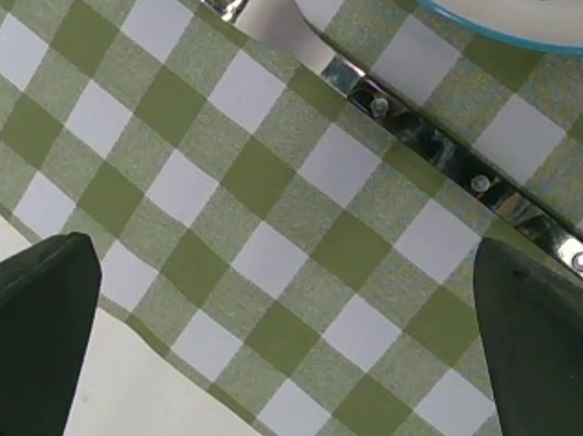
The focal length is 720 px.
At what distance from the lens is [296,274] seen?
0.297 m

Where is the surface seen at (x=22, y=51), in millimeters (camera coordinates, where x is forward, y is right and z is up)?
(307, -117, 72)

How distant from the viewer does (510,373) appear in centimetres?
12.2

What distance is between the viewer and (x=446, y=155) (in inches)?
10.21

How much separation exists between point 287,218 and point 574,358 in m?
0.204

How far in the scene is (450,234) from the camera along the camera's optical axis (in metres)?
0.275

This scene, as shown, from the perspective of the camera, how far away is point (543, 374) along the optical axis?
0.104m

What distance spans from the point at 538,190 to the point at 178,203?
0.475 ft

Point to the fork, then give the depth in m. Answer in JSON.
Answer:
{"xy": [351, 83], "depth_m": 0.263}

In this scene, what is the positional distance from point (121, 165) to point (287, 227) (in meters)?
0.077

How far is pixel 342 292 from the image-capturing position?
29.3 cm

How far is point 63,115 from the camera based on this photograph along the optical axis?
1.014ft

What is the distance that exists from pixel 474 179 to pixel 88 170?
164 millimetres

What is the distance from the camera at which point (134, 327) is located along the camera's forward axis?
12.77 inches

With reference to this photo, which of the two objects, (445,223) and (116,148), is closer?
(445,223)

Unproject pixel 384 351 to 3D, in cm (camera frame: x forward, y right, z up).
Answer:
(29.5, 3.8, -5.4)

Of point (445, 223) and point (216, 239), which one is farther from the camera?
point (216, 239)

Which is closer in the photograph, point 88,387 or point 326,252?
point 326,252
